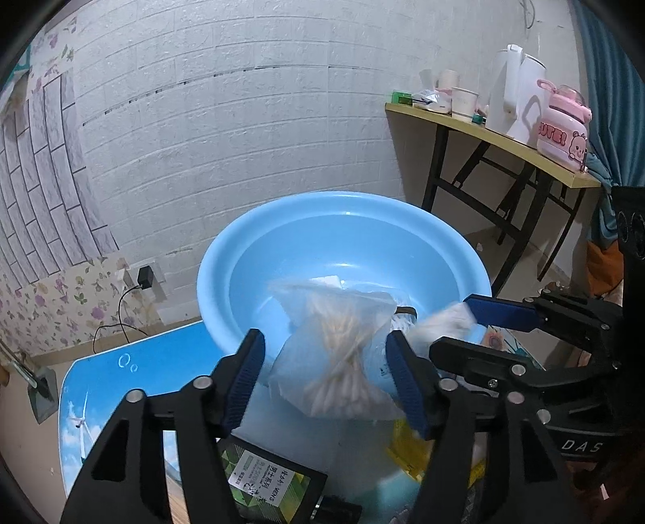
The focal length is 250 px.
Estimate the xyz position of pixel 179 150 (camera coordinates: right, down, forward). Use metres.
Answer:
(-0.359, -0.299, 0.489)

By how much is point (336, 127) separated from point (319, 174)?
152 millimetres

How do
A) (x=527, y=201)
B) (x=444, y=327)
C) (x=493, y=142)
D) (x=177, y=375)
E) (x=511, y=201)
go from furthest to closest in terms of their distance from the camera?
1. (x=527, y=201)
2. (x=511, y=201)
3. (x=493, y=142)
4. (x=177, y=375)
5. (x=444, y=327)

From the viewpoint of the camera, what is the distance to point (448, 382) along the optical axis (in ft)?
0.233

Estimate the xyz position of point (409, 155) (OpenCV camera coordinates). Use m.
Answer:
(0.303, -0.406, 0.771)

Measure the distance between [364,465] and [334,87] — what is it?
0.757 meters

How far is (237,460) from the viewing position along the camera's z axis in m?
0.132

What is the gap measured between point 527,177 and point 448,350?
69.3 centimetres

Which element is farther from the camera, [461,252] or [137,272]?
[137,272]

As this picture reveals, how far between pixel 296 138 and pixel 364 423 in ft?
2.144

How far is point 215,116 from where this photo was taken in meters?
0.474

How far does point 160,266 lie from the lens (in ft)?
2.145

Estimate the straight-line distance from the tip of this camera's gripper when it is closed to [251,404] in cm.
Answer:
9.4

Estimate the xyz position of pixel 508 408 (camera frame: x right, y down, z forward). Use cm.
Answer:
(5.8, 4.3, 5.2)

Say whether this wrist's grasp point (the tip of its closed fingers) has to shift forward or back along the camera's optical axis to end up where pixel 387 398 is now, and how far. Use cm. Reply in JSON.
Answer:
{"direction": "back", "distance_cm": 1.8}

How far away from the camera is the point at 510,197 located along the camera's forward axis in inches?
20.46

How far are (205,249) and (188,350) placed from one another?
533mm

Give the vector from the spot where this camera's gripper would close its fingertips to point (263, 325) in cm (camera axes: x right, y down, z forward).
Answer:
(-6.0, 2.0, 10.8)

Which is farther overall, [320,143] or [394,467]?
[320,143]

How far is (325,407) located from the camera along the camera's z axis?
0.370ft

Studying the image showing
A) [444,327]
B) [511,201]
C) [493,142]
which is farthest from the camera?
[511,201]

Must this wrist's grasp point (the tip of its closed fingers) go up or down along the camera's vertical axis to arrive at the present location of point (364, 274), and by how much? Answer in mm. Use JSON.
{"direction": "up", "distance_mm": 30}

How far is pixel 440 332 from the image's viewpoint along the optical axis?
0.127 m

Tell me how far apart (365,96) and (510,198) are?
503mm

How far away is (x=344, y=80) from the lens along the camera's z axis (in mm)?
528

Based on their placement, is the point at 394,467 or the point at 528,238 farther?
the point at 528,238

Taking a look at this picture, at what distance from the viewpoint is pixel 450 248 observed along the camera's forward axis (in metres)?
0.230
